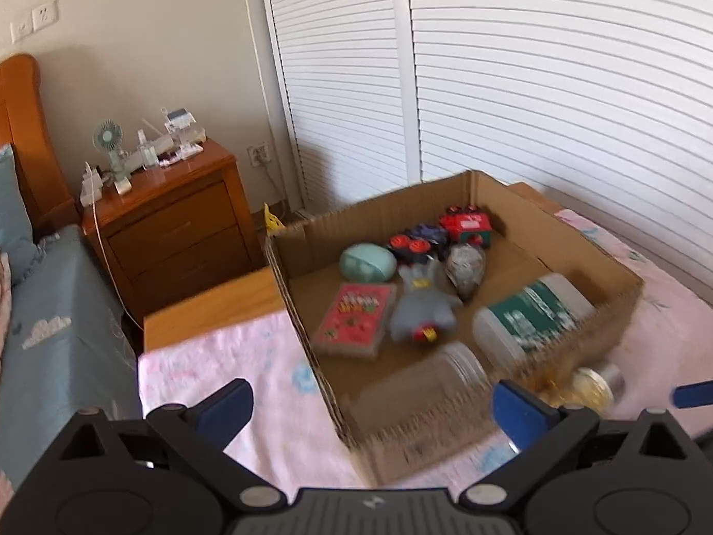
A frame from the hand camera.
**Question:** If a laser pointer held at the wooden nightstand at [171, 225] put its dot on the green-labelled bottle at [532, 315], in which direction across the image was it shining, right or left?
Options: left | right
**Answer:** right

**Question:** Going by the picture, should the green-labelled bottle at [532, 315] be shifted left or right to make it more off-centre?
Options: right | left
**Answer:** right

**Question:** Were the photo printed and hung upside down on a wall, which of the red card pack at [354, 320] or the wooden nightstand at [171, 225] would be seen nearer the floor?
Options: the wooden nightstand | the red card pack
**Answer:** the wooden nightstand

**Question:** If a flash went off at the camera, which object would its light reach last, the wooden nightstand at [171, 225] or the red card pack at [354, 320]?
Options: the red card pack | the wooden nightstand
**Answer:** the wooden nightstand

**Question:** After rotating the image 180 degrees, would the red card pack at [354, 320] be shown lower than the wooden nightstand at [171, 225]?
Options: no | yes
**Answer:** no

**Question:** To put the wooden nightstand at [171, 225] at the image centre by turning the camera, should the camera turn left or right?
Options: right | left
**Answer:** left

